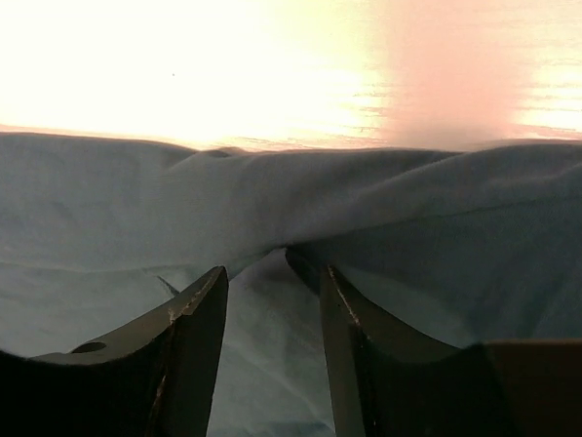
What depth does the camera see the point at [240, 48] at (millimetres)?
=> 160 mm
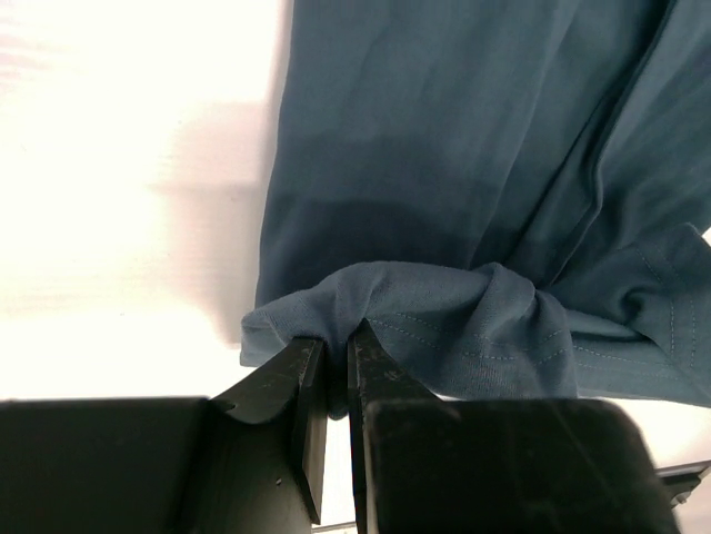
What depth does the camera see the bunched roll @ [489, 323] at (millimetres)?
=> 150 mm
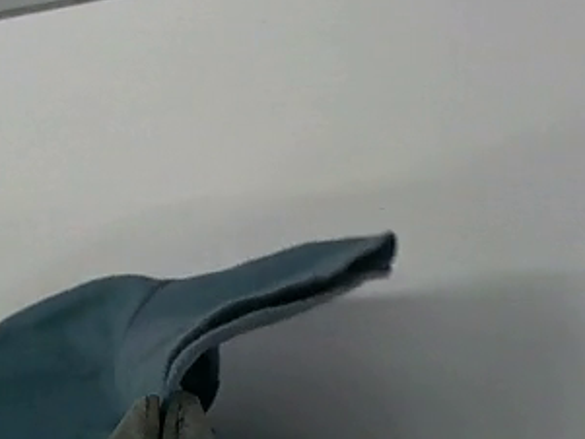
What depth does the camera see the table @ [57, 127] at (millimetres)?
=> 567 mm
